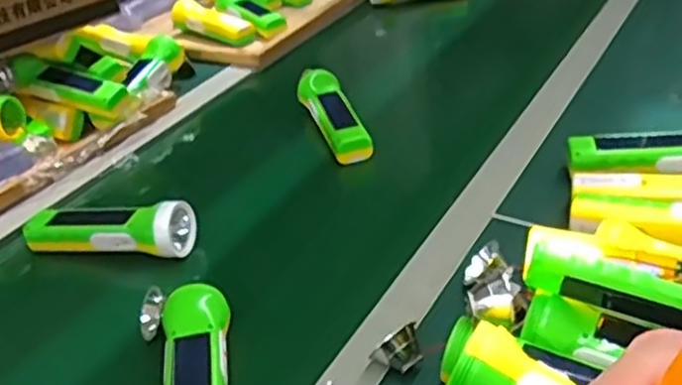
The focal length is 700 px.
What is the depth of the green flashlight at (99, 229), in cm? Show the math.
Edge pixels: (22, 229), (198, 228)
Actual size ≈ 17.2 cm
Apparent size = √((198 - 22)² + (229 - 228)²) = 176 px
Distance = focal length · actual size / apparent size = 700 · 17.2 / 176 = 68.4 cm
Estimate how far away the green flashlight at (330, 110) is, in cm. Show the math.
Edge pixels: (306, 69), (359, 162)
Actual size ≈ 13.0 cm
Apparent size = √((359 - 306)² + (162 - 69)²) = 107 px
Distance = focal length · actual size / apparent size = 700 · 13.0 / 107 = 85.0 cm
